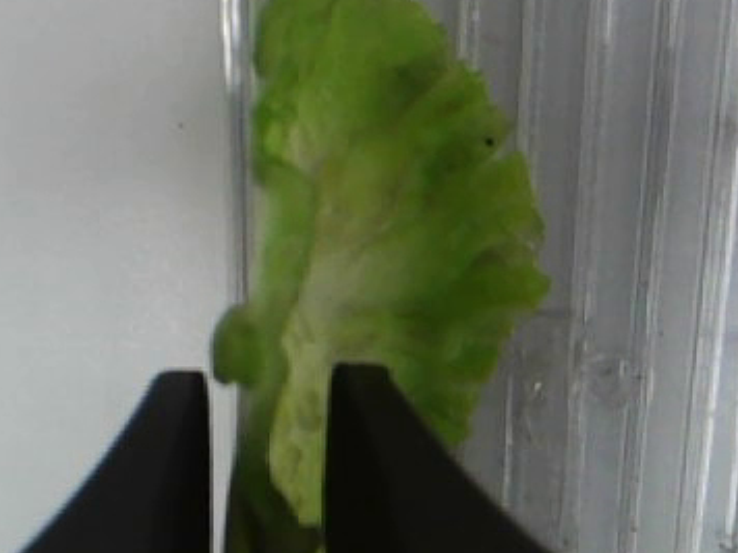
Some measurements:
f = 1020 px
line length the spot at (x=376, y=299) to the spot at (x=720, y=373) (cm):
7.0
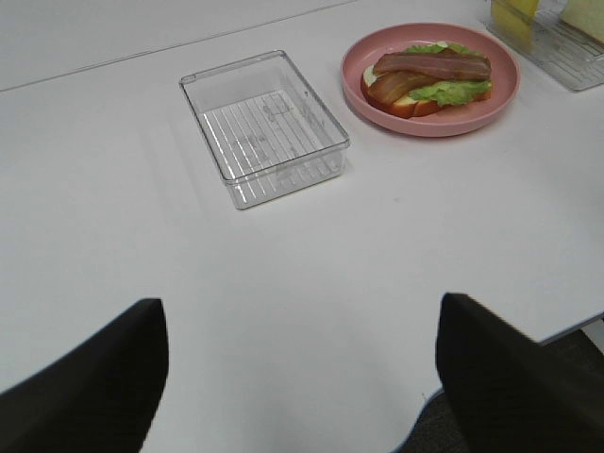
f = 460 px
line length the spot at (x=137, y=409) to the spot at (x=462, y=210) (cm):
40.7
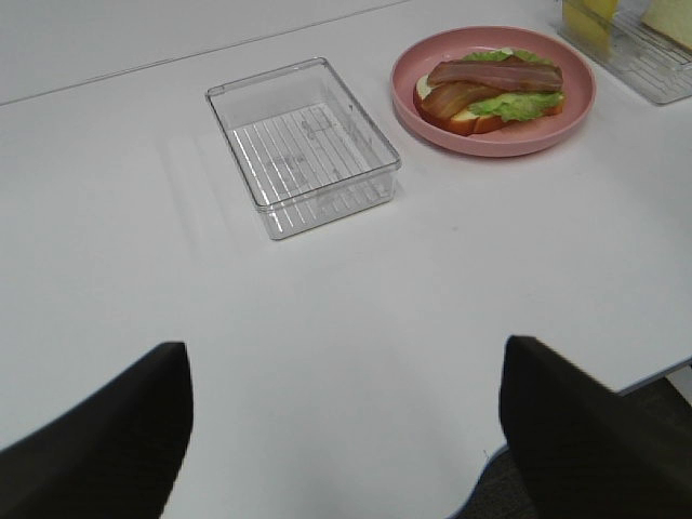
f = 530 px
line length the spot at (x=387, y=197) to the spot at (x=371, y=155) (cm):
5.6
